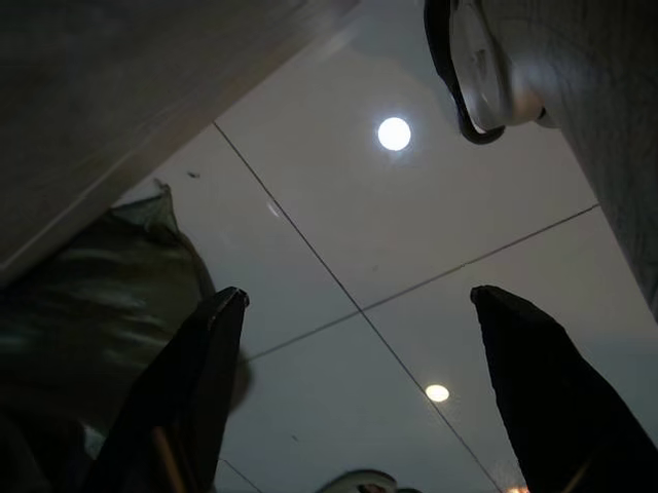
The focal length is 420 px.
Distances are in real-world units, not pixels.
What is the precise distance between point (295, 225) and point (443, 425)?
21.98 inches

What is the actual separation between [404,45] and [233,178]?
312mm

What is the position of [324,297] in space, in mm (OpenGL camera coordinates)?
(-11, -98, -753)

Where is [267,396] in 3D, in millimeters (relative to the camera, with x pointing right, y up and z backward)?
(-138, -341, -915)

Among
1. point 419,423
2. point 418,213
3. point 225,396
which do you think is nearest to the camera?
point 225,396

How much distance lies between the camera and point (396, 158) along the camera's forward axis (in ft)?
1.963

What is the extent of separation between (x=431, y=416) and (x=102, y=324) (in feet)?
2.173

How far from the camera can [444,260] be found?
683 millimetres

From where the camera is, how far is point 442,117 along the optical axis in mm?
560

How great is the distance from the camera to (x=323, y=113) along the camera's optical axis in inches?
22.88

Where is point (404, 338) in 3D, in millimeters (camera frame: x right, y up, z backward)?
(139, -180, -782)

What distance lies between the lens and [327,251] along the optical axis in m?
0.699

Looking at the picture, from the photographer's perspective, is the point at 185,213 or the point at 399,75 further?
the point at 185,213

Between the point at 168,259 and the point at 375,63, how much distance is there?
1.421ft

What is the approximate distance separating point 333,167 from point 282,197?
97 mm

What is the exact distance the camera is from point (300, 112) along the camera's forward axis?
58.5cm

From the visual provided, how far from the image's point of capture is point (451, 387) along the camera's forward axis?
32.78 inches

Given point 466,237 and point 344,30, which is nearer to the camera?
point 344,30

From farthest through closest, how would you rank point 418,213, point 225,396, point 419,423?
point 419,423
point 418,213
point 225,396

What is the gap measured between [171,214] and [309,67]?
0.331 metres

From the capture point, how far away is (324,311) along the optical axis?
2.533ft

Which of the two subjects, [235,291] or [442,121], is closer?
[235,291]

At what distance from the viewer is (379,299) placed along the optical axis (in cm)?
74.0
